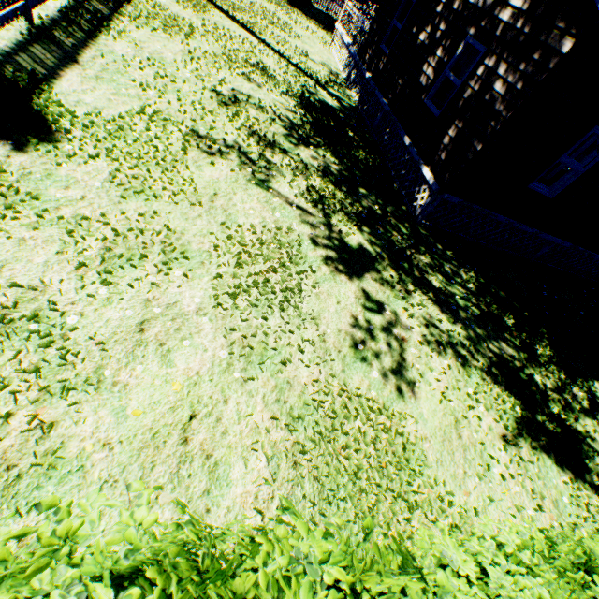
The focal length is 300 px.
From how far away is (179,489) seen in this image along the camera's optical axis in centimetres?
286

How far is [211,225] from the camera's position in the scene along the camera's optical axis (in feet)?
16.6

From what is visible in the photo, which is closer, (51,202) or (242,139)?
(51,202)

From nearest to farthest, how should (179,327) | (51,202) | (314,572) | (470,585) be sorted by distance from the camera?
(314,572) < (470,585) < (179,327) < (51,202)

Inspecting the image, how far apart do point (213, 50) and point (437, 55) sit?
6888 mm

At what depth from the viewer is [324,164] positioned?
8156mm

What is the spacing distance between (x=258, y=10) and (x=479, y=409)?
19717mm

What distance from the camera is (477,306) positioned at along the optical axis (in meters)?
7.11

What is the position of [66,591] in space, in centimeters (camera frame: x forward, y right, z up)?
(97, -75, -94)

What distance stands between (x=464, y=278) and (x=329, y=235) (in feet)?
12.8

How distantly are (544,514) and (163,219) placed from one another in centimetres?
726

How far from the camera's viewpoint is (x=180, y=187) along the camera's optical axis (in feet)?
17.4

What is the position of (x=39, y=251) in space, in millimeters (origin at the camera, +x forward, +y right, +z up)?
(3631, -3149, 584)

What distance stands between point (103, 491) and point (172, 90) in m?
8.17

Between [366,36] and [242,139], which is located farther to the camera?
[366,36]

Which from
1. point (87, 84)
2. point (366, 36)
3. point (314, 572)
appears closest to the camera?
point (314, 572)

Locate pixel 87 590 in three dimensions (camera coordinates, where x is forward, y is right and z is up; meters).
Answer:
(0.97, -0.68, -0.94)

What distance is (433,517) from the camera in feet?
12.2

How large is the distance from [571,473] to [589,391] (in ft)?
9.29

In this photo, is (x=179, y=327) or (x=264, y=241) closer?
(x=179, y=327)

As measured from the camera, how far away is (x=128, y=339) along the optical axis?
3461 millimetres

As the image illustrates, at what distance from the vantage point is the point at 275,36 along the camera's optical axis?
45.2ft

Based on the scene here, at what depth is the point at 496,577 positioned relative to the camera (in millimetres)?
1902
